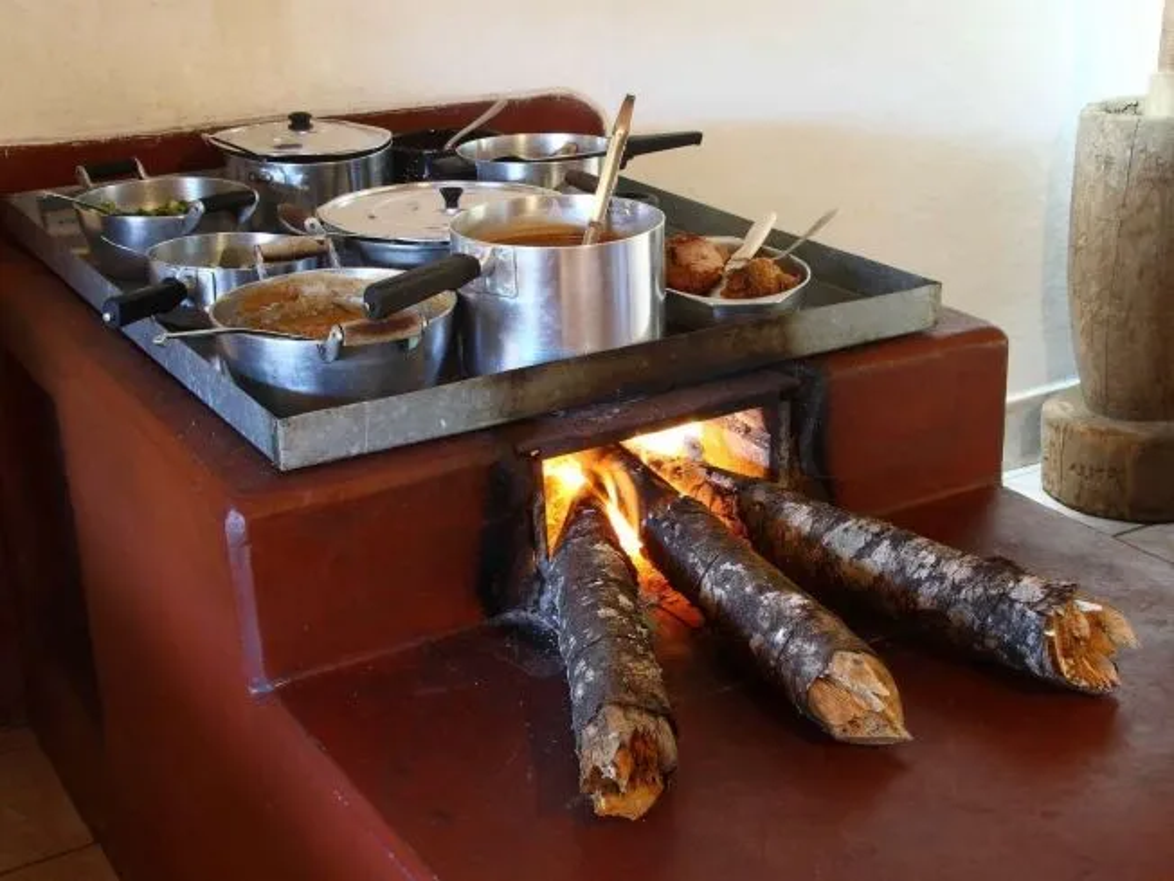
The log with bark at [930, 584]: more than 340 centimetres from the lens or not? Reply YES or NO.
NO
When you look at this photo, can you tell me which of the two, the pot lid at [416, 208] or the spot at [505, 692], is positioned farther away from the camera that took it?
the pot lid at [416, 208]
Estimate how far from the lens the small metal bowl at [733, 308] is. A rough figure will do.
297 centimetres
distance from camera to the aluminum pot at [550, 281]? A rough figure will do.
274 centimetres
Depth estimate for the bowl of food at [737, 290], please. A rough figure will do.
304 centimetres
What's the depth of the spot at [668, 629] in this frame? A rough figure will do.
274 centimetres
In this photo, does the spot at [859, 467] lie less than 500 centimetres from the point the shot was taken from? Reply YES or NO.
YES
